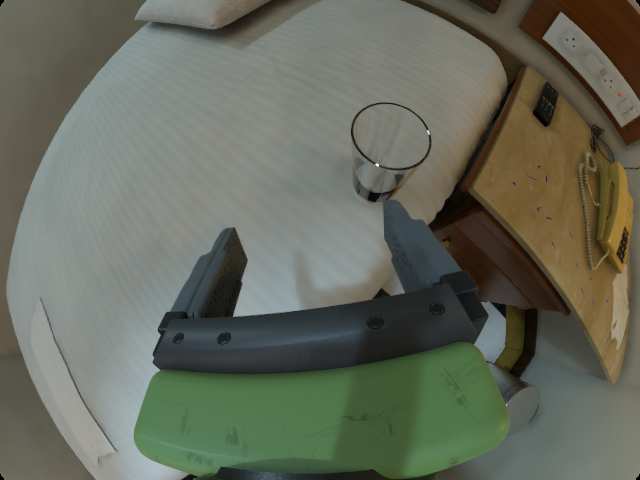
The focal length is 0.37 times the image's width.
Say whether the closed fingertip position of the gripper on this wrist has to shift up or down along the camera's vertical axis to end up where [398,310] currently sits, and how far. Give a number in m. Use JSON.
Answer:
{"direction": "down", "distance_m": 0.024}

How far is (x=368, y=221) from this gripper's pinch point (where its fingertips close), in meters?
0.16

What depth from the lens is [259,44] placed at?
369 millimetres

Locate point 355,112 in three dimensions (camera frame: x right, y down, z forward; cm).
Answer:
(5.4, -19.3, 32.4)

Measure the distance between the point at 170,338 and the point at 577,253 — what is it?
574 millimetres

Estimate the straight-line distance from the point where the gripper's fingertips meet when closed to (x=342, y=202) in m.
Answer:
0.16

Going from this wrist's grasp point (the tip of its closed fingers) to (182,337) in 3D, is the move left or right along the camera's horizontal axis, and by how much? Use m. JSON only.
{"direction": "left", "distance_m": 0.038}

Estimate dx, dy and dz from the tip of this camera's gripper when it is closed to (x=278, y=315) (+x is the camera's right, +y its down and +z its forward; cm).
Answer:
(-0.6, 2.7, -8.6)

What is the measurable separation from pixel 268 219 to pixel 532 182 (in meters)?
0.44

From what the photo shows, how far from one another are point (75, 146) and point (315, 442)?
34.52 inches

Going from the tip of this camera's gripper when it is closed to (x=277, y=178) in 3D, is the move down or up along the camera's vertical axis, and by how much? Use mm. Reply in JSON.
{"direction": "up", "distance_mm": 79}

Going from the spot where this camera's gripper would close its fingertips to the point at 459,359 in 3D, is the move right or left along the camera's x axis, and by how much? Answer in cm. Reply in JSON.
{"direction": "right", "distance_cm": 3.8}

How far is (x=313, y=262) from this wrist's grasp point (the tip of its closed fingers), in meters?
0.15

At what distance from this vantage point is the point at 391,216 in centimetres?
12.8

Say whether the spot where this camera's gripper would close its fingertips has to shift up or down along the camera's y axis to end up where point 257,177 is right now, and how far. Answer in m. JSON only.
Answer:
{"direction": "up", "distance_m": 0.083}

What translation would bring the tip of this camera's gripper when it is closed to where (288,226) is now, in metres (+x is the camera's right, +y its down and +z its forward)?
(-0.035, -0.012, 0.154)

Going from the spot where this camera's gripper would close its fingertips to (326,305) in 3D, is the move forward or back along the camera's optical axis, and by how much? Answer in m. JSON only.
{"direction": "forward", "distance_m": 0.138}

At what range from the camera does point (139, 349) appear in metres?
0.30

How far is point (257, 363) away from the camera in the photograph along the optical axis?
0.177 ft

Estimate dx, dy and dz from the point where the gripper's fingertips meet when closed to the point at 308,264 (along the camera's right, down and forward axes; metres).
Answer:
(-0.008, 0.036, 0.143)
